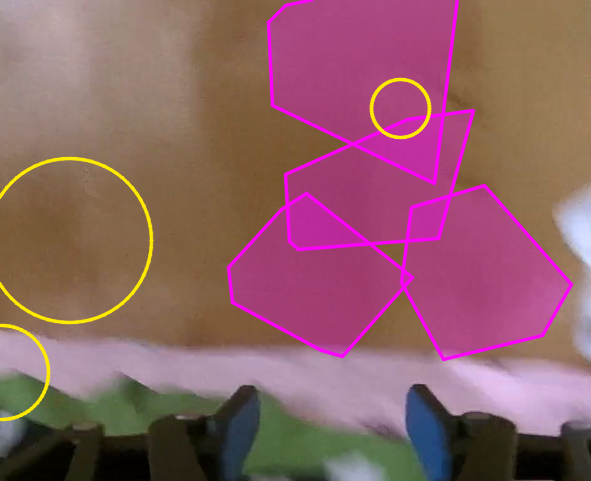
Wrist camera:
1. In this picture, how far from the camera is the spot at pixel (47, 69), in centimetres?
40.3
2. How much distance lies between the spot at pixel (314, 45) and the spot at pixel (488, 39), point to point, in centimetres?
13.2
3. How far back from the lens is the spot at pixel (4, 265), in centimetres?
50.4
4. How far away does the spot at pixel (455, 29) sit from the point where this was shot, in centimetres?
31.3
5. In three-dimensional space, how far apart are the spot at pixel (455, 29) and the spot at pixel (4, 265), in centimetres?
54.4
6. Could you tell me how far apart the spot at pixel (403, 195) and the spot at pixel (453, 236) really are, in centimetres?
5.0
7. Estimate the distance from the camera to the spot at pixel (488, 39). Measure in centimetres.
30.8
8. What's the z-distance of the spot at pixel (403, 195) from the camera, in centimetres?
35.8
